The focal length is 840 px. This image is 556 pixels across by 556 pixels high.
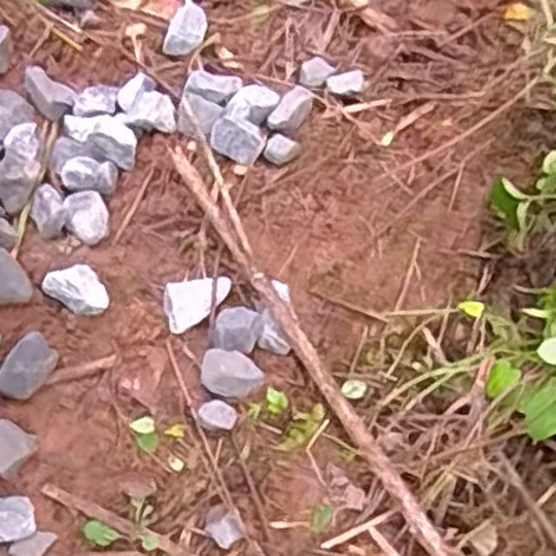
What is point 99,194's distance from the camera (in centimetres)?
60.1

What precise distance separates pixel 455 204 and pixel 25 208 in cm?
31.3

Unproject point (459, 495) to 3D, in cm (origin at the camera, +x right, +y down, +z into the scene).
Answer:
(11.4, 13.8, 54.1)

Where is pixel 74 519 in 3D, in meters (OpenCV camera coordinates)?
(-0.121, 0.143, 0.483)

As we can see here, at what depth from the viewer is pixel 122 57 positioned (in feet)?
2.27

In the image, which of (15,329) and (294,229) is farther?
(294,229)

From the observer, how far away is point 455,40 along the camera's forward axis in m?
0.71

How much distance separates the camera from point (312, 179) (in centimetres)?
62.9

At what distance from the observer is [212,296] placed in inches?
21.87

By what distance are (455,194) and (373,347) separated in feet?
0.47

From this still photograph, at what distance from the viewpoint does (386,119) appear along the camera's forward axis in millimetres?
663

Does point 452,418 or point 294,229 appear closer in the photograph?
point 452,418

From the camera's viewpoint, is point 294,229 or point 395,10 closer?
point 294,229

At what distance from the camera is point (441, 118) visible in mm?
664

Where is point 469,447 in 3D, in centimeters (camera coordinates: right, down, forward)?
(11.5, 10.3, 52.2)

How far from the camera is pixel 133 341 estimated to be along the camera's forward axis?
547mm

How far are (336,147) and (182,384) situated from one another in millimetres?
228

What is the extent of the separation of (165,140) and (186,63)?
3.76 inches

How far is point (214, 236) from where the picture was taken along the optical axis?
58.8 centimetres

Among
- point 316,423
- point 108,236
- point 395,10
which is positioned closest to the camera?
point 316,423

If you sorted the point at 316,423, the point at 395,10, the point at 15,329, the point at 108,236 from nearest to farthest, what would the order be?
the point at 316,423
the point at 15,329
the point at 108,236
the point at 395,10

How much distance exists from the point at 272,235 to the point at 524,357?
189 millimetres

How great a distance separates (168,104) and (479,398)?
318mm
